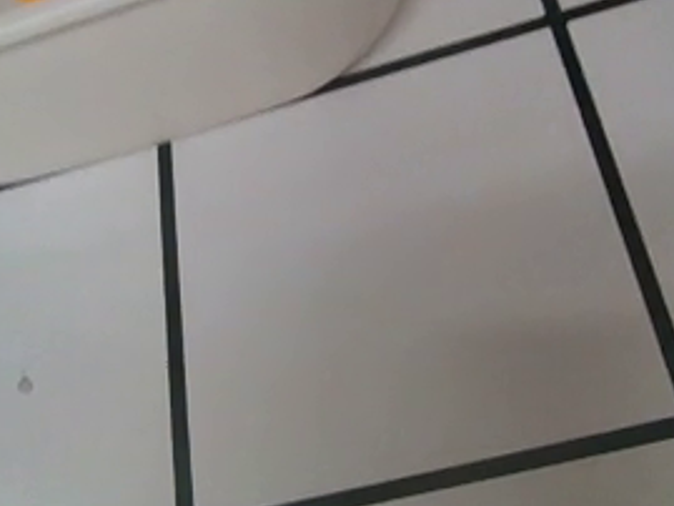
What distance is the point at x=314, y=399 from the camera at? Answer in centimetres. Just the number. 20.3
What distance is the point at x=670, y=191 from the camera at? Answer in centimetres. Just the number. 20.2
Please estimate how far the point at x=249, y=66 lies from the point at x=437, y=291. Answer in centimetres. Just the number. 6.4
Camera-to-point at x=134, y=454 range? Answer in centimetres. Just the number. 20.9
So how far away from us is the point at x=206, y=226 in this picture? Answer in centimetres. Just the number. 23.1
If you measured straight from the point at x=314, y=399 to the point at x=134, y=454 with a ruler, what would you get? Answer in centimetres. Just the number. 4.1
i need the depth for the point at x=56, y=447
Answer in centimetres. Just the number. 21.5
